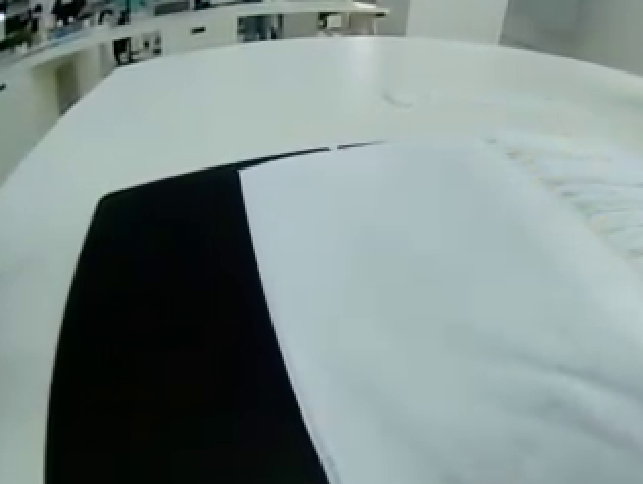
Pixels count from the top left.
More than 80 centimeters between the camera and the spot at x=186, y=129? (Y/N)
N
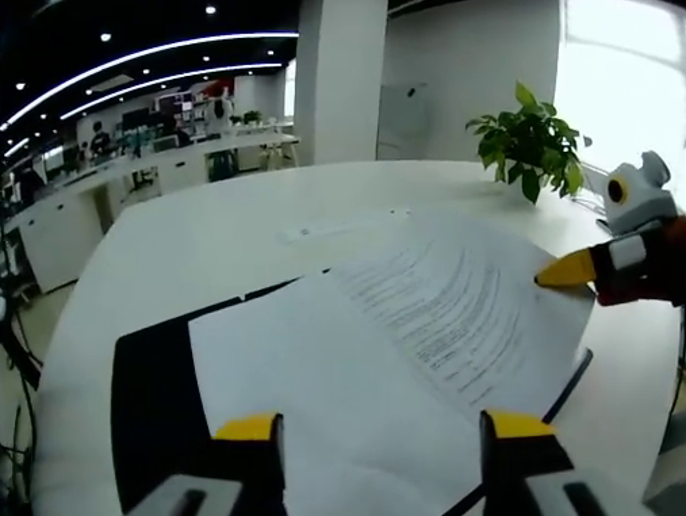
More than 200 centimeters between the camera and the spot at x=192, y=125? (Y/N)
Y
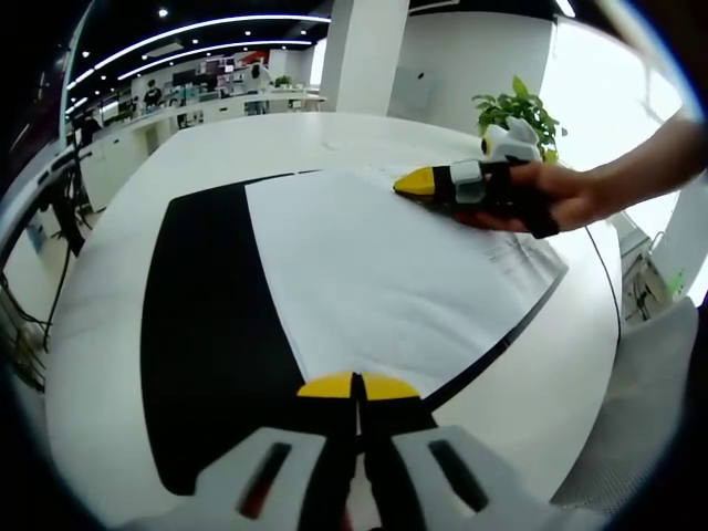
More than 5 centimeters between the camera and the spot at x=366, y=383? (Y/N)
Y
